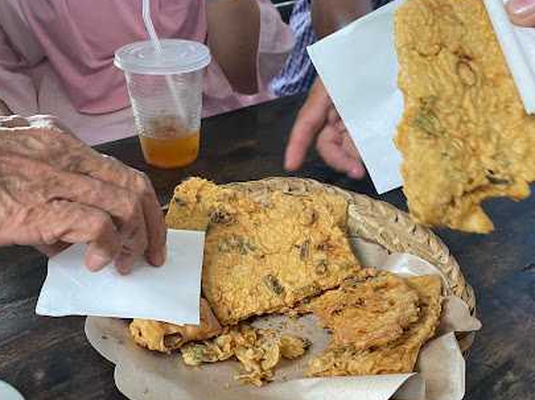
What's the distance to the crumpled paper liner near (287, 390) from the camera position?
~62.3 centimeters
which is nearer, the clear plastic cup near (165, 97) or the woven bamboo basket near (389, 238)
the woven bamboo basket
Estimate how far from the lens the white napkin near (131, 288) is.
~62.1 centimeters
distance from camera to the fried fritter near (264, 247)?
~71.0 centimeters
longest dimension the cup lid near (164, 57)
~8.4 centimeters
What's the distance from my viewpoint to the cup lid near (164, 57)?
~79.5 centimeters
